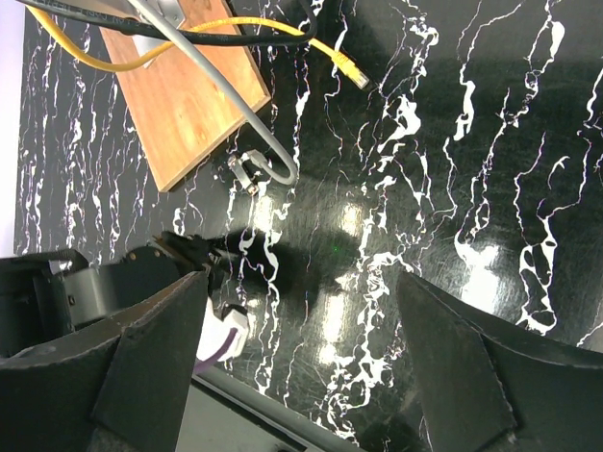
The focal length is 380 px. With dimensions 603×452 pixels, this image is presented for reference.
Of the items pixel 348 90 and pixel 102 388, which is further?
pixel 348 90

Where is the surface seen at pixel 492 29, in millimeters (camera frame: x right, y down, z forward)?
(166, -171, 324)

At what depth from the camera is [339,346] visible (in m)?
0.41

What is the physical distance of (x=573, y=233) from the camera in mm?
296

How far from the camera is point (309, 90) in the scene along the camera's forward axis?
0.42 metres

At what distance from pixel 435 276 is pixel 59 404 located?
13.34 inches

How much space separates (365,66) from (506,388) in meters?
0.38

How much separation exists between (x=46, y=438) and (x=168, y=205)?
52.5 centimetres

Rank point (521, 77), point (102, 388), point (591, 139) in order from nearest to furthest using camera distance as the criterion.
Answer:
1. point (102, 388)
2. point (591, 139)
3. point (521, 77)

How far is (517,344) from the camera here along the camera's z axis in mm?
75

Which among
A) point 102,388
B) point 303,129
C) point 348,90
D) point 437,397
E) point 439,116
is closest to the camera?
point 102,388

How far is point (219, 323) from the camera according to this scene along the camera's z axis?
1.185 ft

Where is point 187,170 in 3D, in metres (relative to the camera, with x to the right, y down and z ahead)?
(-0.159, -0.077, 0.527)

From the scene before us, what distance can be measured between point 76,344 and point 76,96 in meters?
0.76

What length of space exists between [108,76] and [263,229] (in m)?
0.41

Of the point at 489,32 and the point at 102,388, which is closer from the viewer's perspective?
the point at 102,388

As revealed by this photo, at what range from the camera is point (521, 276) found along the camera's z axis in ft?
1.04

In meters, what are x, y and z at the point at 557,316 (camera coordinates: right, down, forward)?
(0.210, 0.075, 0.303)

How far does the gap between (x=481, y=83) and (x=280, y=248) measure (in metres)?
0.27

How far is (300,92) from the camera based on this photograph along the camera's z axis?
1.411ft

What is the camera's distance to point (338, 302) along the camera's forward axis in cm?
41.2

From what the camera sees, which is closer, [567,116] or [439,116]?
[567,116]

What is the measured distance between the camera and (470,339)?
84 mm
